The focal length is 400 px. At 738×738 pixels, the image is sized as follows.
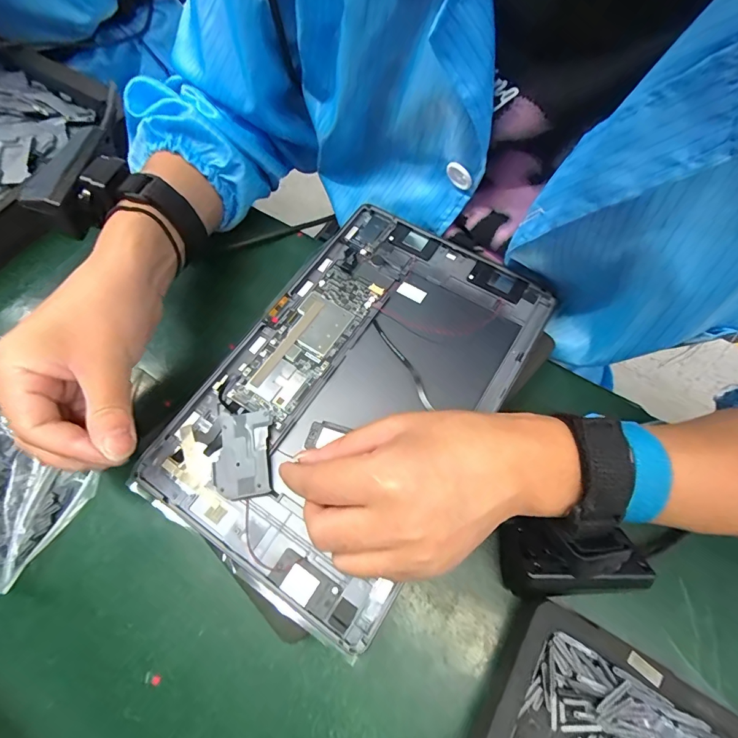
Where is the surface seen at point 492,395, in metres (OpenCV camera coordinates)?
(0.079, 0.017, 0.255)

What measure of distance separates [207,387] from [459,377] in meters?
0.17

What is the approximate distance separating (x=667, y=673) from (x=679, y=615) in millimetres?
38

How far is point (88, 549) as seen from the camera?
0.25 meters

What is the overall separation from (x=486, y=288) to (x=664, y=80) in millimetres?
151

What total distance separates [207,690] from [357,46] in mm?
369

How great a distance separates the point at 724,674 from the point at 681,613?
0.04 meters

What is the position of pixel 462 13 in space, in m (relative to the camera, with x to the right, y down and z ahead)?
(0.042, -0.160, 0.180)

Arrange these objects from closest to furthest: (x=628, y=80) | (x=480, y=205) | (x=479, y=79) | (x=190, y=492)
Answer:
(x=628, y=80)
(x=479, y=79)
(x=190, y=492)
(x=480, y=205)

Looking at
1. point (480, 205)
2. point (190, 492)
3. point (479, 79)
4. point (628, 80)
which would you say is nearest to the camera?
point (628, 80)

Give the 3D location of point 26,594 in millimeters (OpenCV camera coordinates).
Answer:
(-208, 137, 243)

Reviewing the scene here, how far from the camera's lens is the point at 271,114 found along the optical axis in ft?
1.00

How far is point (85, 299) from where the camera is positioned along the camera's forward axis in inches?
8.45

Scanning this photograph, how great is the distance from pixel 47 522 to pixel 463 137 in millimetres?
349

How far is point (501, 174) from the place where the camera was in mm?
260

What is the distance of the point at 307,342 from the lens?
0.898 ft

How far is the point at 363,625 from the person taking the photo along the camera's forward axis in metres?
0.21

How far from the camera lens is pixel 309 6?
0.770 ft

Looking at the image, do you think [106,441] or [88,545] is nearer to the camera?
[106,441]

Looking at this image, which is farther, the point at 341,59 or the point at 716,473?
the point at 341,59

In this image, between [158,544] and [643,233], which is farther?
[158,544]

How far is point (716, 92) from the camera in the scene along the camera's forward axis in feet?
0.47

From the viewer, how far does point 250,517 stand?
0.755 feet
